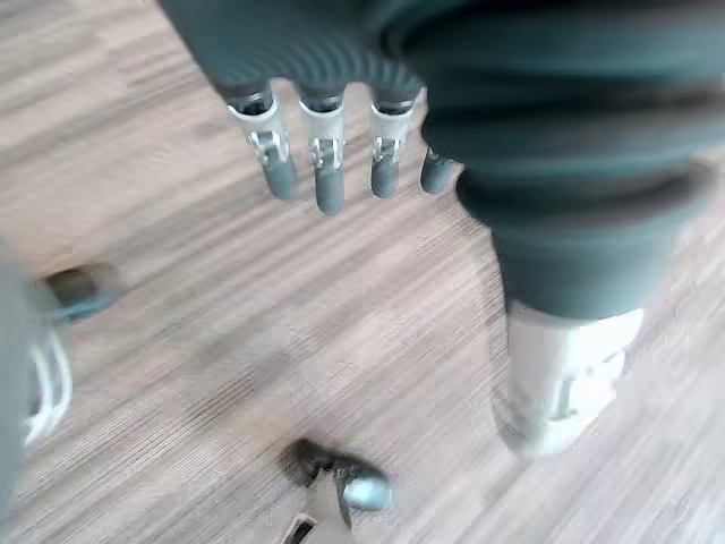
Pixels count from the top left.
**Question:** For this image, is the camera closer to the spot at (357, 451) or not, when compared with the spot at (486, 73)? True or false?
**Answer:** false

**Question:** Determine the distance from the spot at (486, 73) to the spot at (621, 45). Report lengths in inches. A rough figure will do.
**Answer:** about 1 inch

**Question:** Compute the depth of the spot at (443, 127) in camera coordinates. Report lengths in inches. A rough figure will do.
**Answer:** about 4 inches

